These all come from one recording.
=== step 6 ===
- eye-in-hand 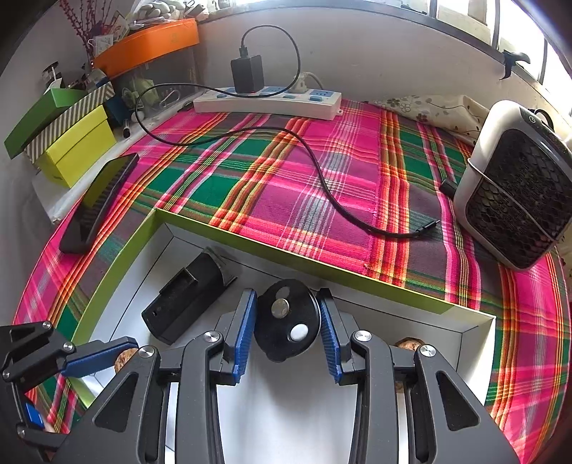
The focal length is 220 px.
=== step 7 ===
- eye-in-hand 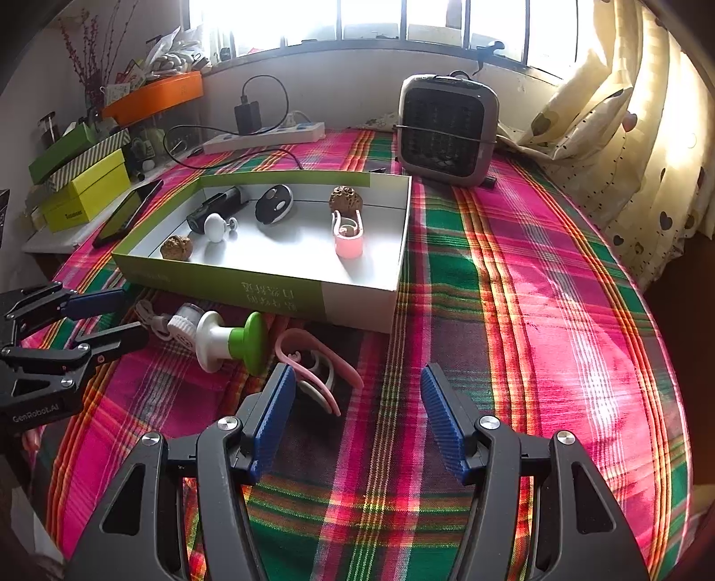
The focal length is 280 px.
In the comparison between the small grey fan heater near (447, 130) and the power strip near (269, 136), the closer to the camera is the small grey fan heater.
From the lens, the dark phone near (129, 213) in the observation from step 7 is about 28.2cm away.
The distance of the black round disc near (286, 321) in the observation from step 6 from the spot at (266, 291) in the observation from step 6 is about 2.3cm.
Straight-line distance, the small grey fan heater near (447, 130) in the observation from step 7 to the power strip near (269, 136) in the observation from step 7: 34.1cm.
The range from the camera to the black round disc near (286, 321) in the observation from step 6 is 10.5cm.
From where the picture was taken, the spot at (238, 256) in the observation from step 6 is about 13.9cm away.
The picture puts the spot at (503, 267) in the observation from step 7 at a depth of 19.7cm.
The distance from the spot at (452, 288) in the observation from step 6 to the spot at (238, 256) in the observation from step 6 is 15.9cm.
